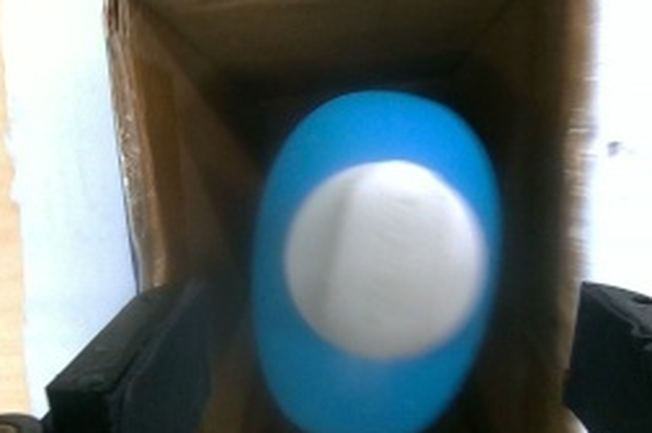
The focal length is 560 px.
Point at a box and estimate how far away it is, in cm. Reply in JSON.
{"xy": [238, 45], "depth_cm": 16.3}
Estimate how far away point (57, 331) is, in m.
0.306
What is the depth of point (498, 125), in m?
0.164
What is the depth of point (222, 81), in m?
0.194
